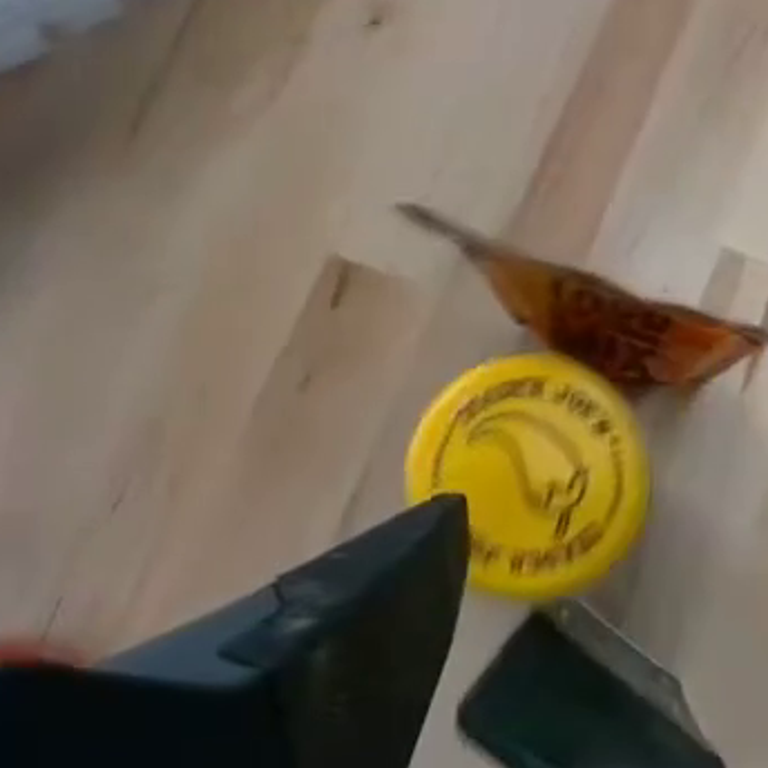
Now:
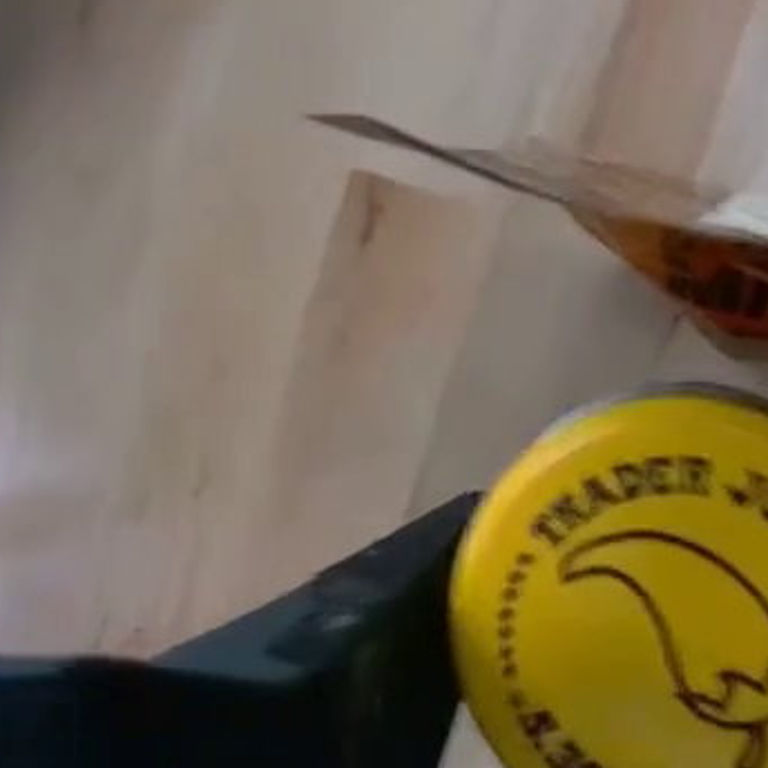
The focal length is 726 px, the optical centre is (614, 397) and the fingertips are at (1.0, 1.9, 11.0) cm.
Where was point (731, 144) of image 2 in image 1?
[601, 263]
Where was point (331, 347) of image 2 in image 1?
[297, 384]
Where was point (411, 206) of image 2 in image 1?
[373, 282]
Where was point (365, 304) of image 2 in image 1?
[327, 351]
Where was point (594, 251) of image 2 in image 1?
[504, 323]
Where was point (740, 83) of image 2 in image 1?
[610, 221]
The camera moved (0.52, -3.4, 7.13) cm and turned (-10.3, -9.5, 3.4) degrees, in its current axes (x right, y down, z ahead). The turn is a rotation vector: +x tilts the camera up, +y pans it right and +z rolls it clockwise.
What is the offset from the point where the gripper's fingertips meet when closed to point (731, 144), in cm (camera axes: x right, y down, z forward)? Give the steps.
Match in image 1: (601, 263)
Lens distortion: small
Without the rotation = (601, 263) rotated by (10.3, 9.5, -3.4) degrees = (712, 117)
Shift in y = 117 − 144 = -27 px
Pixels from centre = 117 − 397 = -280 px
Depth = (focal length × move down − pixels from centre × move ahead) ÷ shift = (726 × (-3.4) − (-280) × 7.13) ÷ (-27) = (-2468.4 − (-1996.4)) ÷ (-27) = -472 ÷ (-27) = 17.5 cm
Right of the camera = (x − centre x) × depth ÷ focal length = (731 − 614) × 17.5 ÷ 726 = 2.8 cm
Down from the camera = (y − centre y) × depth ÷ focal length = (144 − 397) × 17.5 ÷ 726 = -6.1 cm
Offset = (right, down, depth) − fingertips = (2.8, -6.1, 17.5) − (1.0, 1.9, 11.0) = (1.8, -8.0, 6.5) cm
Between the fingers? no
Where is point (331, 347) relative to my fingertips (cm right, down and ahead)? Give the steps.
Match in image 1: (297, 384)
Lens distortion: small
Without the rotation = (297, 384) rotated by (10.3, 9.5, -3.4) degrees = (424, 271)
Shift in x = 424 − 331 = 93 px
Pixels from centre = 424 − 614 = -190 px
Depth = (focal length × move right − pixels from centre × move ahead) ÷ shift = (726 × 0.52 − (-190) × 7.13) ÷ 93 = (377.52 − (-1354.7)) ÷ 93 = 1732.22 ÷ 93 = 18.6 cm
Right of the camera = (x − centre x) × depth ÷ focal length = (331 − 614) × 18.6 ÷ 726 = -7.3 cm
Down from the camera = (y − centre y) × depth ÷ focal length = (347 − 397) × 18.6 ÷ 726 = -1.3 cm
Offset = (right, down, depth) − fingertips = (-7.3, -1.3, 18.6) − (1.0, 1.9, 11.0) = (-8.3, -3.2, 7.6) cm
Between the fingers? no
